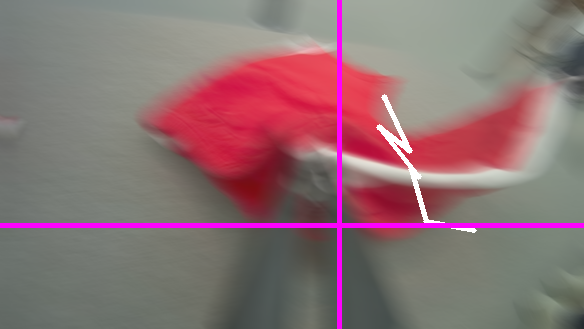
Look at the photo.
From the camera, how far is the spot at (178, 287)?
17 centimetres
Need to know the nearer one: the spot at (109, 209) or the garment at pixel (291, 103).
The spot at (109, 209)
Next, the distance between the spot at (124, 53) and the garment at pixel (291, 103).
19 centimetres
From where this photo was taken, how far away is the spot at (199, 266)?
18 centimetres
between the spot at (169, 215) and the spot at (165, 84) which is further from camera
The spot at (165, 84)
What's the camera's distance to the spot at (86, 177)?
19 centimetres
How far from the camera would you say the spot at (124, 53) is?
28 centimetres
